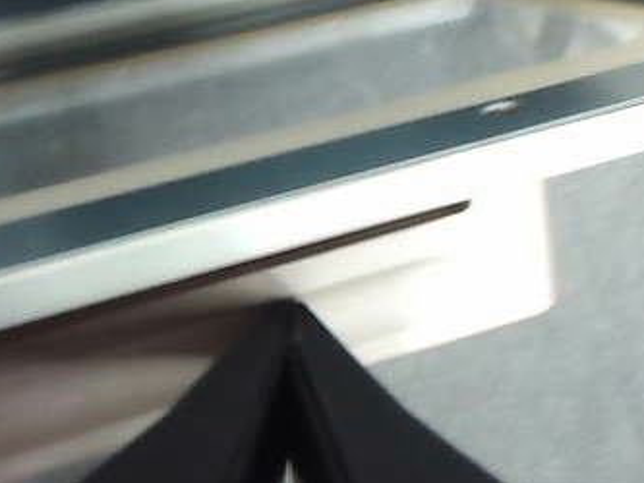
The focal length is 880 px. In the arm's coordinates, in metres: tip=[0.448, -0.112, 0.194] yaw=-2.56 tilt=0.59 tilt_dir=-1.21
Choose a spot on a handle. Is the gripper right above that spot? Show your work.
Handle: at (138, 389)
Spot straight below the gripper: (213, 353)
Offset right in the image ~ -0.022 m
Offset up in the image ~ -0.004 m
Image right, in the arm's axes = (cos(yaw), sin(yaw)) = (cos(-2.56), sin(-2.56)) = (-0.836, -0.549)
Image up, in the arm's axes = (-sin(yaw), cos(yaw)) = (0.549, -0.836)
Move = offset right * image right + offset up * image up = -0.022 * (-0.836, -0.549) + (-0.004) * (0.549, -0.836) = (0.016, 0.015) m
New position = tip + move = (0.448, -0.112) + (0.016, 0.015) = (0.464, -0.097) m
Length of the move = sqrt(0.016**2 + 0.015**2) = 0.022 m
Lined up (within 0.02 m)? 0.022 >= 0.02, so no
